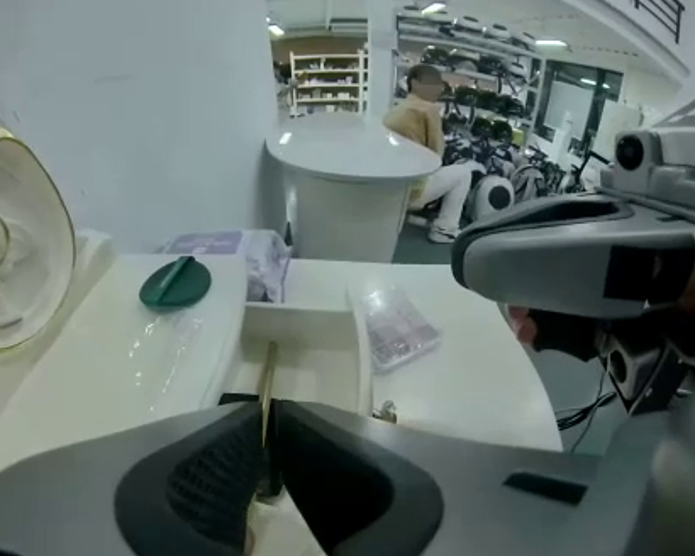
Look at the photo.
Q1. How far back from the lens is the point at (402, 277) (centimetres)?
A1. 34.4

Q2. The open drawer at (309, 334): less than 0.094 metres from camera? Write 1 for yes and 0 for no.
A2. 0

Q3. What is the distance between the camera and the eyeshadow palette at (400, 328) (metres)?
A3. 0.275

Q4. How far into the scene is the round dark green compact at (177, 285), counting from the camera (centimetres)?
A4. 15.1

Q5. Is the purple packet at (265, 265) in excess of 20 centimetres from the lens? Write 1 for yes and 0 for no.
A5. 1

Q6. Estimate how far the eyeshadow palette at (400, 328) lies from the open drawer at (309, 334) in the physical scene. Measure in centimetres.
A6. 10.5

